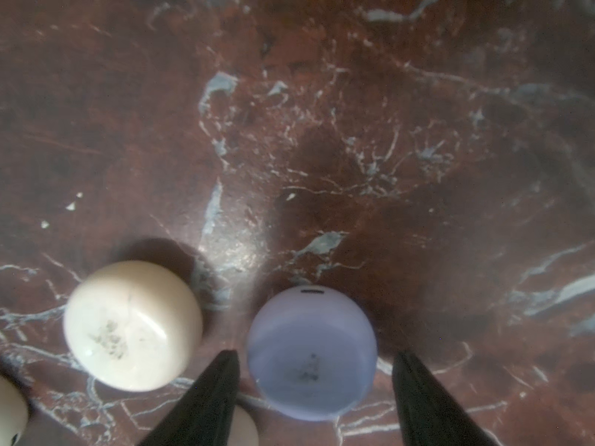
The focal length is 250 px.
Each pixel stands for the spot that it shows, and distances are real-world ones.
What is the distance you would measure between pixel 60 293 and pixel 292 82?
0.431 ft

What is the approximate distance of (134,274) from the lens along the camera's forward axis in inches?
3.70

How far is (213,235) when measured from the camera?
0.335 feet

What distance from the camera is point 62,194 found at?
105 millimetres

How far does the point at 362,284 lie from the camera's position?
0.328 ft

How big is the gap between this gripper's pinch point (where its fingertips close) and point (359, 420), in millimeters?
50

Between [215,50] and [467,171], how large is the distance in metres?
0.094

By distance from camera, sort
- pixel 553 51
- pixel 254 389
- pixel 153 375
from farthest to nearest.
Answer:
pixel 254 389
pixel 153 375
pixel 553 51

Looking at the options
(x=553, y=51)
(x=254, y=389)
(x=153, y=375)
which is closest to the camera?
(x=553, y=51)

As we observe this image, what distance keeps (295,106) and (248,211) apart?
39 millimetres

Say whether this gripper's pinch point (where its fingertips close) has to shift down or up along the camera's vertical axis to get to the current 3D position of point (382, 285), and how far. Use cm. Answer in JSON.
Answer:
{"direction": "up", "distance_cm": 2.6}

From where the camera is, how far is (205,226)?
0.333 ft

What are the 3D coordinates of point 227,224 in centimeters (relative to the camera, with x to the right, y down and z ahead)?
(-2.7, 0.0, 10.0)

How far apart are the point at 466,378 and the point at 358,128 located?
0.110 metres

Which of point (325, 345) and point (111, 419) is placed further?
point (111, 419)

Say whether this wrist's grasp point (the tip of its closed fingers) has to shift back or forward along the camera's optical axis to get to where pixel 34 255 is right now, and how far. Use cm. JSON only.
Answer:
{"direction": "forward", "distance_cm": 1.9}

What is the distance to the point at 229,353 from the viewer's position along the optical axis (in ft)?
0.299

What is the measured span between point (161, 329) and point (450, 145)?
0.386 ft

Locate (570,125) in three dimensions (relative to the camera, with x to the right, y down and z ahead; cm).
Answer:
(9.0, -3.0, 7.6)

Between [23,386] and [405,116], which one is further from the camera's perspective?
[23,386]

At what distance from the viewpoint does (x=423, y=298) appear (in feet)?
0.323

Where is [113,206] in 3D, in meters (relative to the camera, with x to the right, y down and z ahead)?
(-0.072, -0.006, 0.104)

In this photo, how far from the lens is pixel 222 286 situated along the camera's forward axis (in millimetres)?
108

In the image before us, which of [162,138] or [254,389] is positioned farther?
[254,389]

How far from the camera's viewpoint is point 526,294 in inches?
3.65

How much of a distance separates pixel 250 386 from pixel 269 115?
112mm

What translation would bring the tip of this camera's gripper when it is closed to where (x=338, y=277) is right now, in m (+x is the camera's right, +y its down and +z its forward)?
(0.010, -0.029, 0.005)
